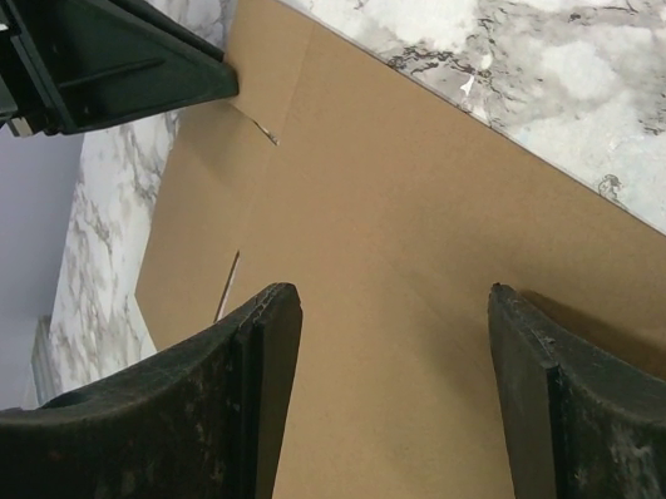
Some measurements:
### Is the bare cardboard at (x=344, y=191) leftward or rightward of the gripper?
A) right
B) left
B) left

### How far forward along the tool axis does the bare cardboard at (x=344, y=191) sit relative to the gripper's fingertips?
A) 1.3 in
B) 5.4 in
C) 0.6 in
D) 2.6 in
D) 2.6 in

